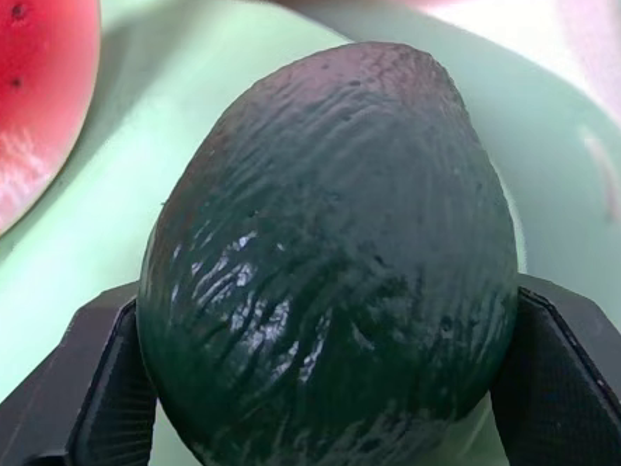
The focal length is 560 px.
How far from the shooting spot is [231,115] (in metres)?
0.084

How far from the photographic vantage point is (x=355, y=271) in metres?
0.066

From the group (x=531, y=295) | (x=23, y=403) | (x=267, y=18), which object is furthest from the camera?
(x=267, y=18)

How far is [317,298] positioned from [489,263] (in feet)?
0.082

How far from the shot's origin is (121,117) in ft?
0.512

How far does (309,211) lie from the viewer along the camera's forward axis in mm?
68

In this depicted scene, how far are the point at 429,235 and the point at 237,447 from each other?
36 mm

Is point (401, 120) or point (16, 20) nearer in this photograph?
point (401, 120)

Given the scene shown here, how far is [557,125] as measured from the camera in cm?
13.2

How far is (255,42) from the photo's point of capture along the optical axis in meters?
0.160

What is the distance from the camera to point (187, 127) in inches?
5.91

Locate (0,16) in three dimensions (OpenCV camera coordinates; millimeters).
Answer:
(-72, -50, 123)

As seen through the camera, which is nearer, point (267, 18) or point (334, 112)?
point (334, 112)

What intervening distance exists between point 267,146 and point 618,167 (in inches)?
3.45

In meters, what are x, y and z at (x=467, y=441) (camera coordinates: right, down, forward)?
(0.027, 0.036, 0.097)

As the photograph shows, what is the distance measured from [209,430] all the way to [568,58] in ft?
0.410

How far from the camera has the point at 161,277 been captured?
0.238 feet

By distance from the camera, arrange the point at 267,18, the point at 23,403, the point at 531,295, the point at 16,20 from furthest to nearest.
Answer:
the point at 267,18, the point at 16,20, the point at 531,295, the point at 23,403

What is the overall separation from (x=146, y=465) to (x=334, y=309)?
0.131 ft

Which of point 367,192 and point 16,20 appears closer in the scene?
point 367,192

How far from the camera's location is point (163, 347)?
7.0 centimetres

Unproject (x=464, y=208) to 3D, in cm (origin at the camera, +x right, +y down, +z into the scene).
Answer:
(2.0, -0.3, 7.4)
